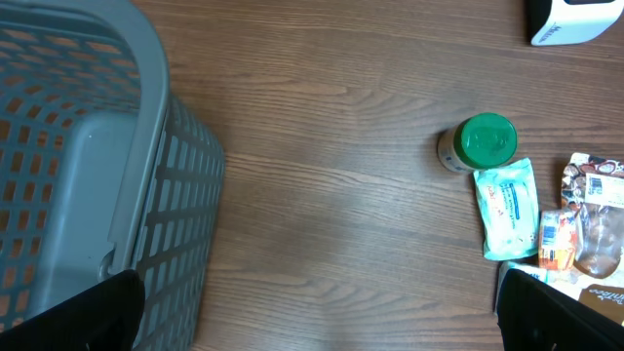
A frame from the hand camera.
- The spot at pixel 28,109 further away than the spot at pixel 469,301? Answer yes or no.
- No
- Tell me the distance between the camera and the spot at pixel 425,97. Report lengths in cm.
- Around 46.2cm
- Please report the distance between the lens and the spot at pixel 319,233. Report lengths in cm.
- Around 45.6cm
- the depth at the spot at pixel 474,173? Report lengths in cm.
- Around 43.5cm
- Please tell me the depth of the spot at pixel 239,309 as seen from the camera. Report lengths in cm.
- Around 45.5cm
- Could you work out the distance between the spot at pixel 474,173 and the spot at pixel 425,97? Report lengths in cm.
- Around 12.9cm
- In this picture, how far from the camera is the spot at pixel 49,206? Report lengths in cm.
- Around 44.4cm
